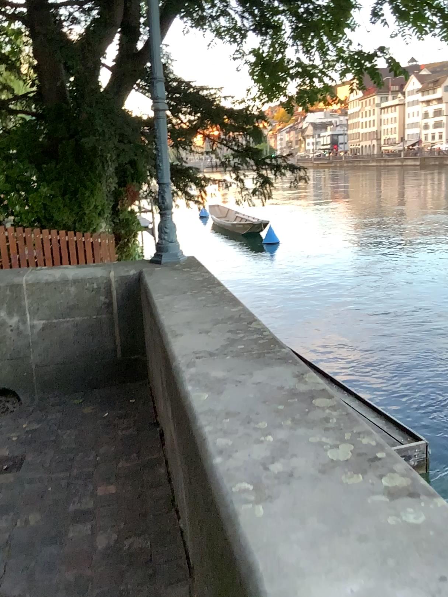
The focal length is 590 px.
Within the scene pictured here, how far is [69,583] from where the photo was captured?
210 cm

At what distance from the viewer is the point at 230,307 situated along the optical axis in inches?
111

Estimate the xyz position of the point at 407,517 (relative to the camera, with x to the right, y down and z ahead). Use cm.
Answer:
(34, 41, 112)

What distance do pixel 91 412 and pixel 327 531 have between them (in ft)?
8.94

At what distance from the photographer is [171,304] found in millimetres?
2903

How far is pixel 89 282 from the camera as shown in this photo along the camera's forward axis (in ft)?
12.8

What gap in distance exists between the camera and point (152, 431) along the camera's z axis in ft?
10.6

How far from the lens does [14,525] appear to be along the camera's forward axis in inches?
96.6

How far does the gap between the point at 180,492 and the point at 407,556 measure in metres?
0.91

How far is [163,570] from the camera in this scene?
84.3 inches

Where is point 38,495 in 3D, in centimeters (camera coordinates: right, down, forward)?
(-83, 88, 269)

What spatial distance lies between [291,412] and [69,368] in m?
2.65

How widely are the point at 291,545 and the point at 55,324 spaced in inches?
121

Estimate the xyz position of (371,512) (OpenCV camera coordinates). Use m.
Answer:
(0.28, 0.41, 1.15)

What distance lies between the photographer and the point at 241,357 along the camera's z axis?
210 centimetres

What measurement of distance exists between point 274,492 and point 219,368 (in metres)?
0.79

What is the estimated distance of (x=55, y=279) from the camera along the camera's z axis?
3.85 metres

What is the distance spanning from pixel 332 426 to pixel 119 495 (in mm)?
1451
